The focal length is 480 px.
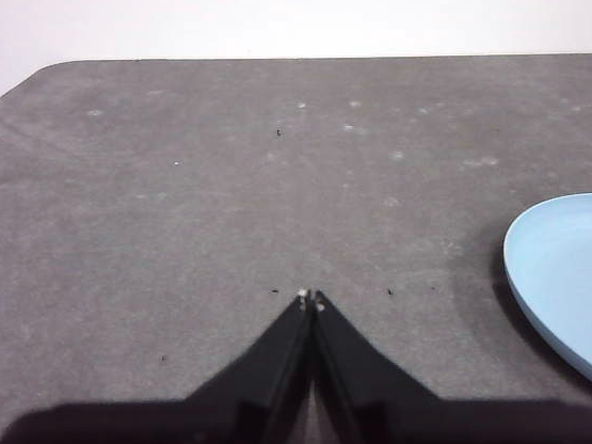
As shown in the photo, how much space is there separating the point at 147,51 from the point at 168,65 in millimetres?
48

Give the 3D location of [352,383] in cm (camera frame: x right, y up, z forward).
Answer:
(1.0, -2.8, 8.4)

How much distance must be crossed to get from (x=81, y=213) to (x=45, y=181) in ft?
0.238

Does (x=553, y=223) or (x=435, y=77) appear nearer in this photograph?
(x=553, y=223)

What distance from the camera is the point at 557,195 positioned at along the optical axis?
404mm

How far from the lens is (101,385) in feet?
0.843

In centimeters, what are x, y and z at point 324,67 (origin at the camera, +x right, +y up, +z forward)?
(4.2, 22.6, 70.4)

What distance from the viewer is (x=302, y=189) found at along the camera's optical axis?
1.367 feet

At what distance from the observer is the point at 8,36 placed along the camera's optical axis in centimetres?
72.0

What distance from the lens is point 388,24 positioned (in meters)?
0.724

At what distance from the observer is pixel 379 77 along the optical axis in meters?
0.664

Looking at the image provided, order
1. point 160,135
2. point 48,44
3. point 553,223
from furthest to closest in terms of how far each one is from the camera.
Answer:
1. point 48,44
2. point 160,135
3. point 553,223

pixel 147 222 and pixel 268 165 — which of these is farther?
pixel 268 165

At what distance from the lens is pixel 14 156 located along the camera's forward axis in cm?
47.6

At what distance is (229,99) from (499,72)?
1.258ft

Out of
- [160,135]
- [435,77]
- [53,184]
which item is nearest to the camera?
[53,184]

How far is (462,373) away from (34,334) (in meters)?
0.241

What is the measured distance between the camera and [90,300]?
1.012 ft

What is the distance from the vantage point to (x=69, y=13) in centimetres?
70.6

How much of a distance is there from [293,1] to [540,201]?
478mm

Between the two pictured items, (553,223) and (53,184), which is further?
(53,184)

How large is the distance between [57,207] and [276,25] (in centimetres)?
45.9

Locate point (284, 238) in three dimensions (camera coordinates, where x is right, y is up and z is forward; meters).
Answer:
(-0.009, -0.012, 0.359)
